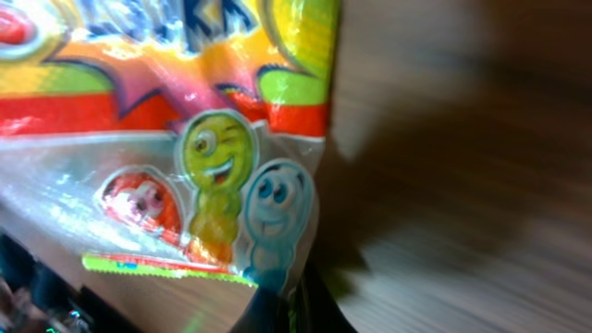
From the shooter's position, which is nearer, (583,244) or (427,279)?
(583,244)

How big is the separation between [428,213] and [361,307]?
0.048 m

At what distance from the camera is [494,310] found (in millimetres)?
72

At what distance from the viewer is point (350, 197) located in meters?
0.077

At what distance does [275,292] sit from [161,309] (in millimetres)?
209

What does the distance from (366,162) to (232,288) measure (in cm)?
10.9

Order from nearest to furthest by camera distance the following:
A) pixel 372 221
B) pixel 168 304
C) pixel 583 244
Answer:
pixel 583 244 < pixel 372 221 < pixel 168 304

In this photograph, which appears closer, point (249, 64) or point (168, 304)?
point (249, 64)

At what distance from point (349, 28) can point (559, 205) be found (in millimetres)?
50

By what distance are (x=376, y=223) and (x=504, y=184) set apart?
30 millimetres

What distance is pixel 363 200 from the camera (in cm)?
7.5

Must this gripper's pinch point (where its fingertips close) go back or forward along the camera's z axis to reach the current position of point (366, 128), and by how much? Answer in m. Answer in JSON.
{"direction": "back", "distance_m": 0.031}

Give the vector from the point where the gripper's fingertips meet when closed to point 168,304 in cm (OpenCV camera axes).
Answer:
(-9.1, 6.7, 12.3)

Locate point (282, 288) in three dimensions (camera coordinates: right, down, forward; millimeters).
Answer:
(-3, 30, 73)

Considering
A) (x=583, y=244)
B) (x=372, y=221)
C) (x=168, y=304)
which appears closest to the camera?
(x=583, y=244)

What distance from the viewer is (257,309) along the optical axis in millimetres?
62

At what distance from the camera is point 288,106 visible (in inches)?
2.70

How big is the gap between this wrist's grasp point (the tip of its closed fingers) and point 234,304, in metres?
0.077

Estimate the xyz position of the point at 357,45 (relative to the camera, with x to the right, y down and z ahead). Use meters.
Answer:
(0.012, -0.022, 0.056)

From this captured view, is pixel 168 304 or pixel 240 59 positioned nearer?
pixel 240 59

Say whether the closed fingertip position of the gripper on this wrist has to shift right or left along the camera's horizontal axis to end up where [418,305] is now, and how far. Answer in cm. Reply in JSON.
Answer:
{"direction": "right", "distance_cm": 3.6}

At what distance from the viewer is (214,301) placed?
16.7 cm

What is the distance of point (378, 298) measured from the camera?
92 millimetres

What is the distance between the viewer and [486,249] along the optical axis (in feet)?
0.214

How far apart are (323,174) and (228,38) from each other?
0.039 m

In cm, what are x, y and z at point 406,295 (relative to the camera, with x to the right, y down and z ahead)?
(3.2, 3.7, 8.5)

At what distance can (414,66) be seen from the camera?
5.3cm
